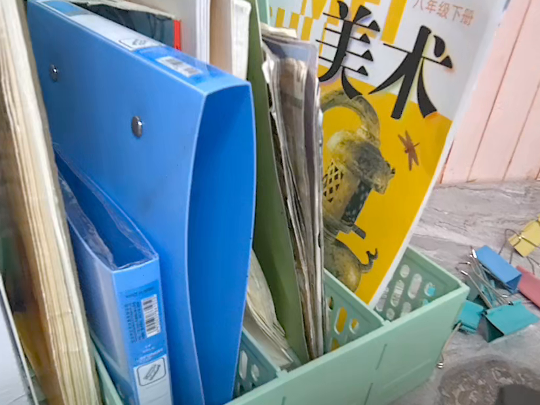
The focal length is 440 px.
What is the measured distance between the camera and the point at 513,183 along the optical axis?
69.0cm

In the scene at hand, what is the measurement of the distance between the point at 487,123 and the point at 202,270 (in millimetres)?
617

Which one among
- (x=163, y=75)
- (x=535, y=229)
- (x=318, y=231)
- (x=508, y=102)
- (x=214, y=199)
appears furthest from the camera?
(x=508, y=102)

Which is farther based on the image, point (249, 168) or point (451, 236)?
point (451, 236)

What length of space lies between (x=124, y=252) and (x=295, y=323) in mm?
163

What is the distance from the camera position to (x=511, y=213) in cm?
60.5

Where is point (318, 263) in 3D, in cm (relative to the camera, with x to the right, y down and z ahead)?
(2.8, 3.5, 26.0)

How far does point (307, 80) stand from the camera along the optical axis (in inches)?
7.81

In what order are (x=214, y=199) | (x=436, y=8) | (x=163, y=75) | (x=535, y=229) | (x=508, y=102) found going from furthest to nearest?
(x=508, y=102) > (x=535, y=229) > (x=436, y=8) > (x=214, y=199) > (x=163, y=75)

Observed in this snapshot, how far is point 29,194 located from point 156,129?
5.2cm

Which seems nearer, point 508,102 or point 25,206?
point 25,206

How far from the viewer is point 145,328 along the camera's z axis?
0.179 m

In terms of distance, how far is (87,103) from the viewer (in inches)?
8.01

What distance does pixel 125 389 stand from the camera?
0.676ft

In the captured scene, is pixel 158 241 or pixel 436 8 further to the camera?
pixel 436 8

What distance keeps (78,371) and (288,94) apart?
0.159m

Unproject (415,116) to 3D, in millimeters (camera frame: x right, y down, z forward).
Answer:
(95, -50, 303)

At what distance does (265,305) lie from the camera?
0.995ft

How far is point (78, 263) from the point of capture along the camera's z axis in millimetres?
190

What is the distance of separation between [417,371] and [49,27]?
1.015 ft

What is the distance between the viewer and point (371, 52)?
1.043 feet

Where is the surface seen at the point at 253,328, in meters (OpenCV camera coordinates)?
(-0.012, 0.085, 0.303)

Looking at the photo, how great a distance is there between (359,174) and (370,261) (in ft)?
0.203
